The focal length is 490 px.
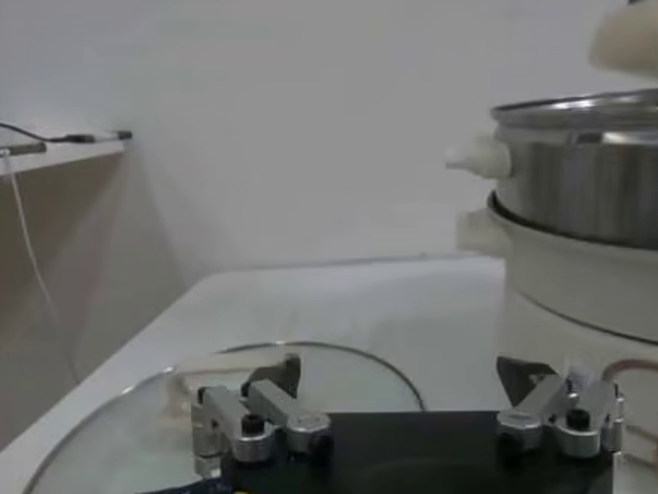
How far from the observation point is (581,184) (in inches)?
10.60

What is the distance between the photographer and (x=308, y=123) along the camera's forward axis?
0.69m

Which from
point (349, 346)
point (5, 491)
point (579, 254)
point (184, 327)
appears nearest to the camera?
point (579, 254)

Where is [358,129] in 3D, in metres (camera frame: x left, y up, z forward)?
(-0.043, 0.162, 0.679)

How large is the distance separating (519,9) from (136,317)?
28.76 inches

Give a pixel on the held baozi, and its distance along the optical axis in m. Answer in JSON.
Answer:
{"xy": [634, 39], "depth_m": 0.299}

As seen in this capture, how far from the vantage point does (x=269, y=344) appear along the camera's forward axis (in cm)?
52.3

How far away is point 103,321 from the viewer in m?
0.85

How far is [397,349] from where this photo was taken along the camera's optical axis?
0.48 metres

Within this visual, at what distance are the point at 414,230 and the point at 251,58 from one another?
32.7cm

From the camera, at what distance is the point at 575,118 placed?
263 millimetres

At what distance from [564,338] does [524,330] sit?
43 millimetres

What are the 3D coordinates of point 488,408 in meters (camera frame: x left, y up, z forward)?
(-0.126, -0.127, 0.374)

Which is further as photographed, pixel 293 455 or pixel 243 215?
pixel 243 215

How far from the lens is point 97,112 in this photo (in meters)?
0.74

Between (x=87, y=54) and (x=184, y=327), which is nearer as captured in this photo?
(x=184, y=327)

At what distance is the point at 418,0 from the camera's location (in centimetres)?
61.5

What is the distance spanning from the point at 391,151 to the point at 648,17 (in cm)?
40.2
